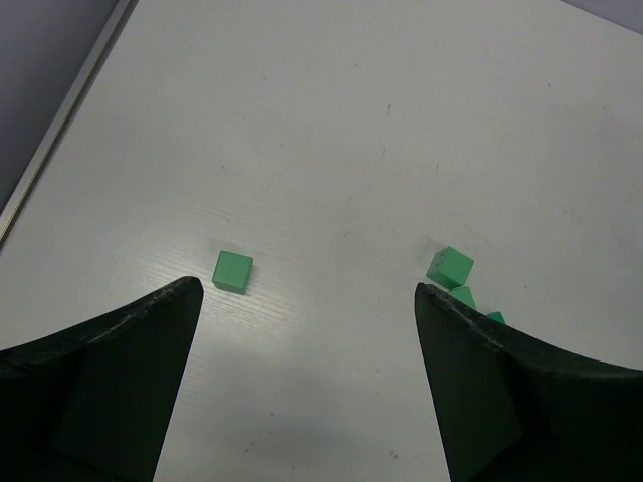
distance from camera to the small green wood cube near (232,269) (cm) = 34.3
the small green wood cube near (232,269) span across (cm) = 3.0
